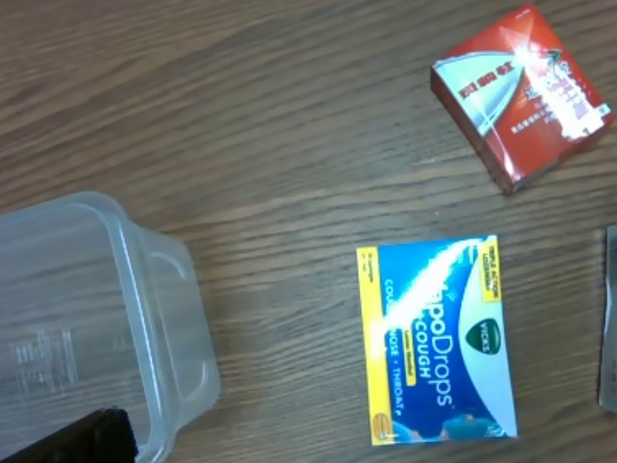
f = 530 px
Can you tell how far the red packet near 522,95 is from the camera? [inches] The red packet near 522,95 sits about 11.7 inches away.
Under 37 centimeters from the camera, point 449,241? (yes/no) Yes.
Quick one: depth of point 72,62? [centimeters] Looks like 39.5 centimeters.
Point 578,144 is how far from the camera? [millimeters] It's 291 millimeters away.
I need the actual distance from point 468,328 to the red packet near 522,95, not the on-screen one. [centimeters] They're about 13.8 centimeters apart.
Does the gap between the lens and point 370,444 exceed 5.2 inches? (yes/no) Yes.
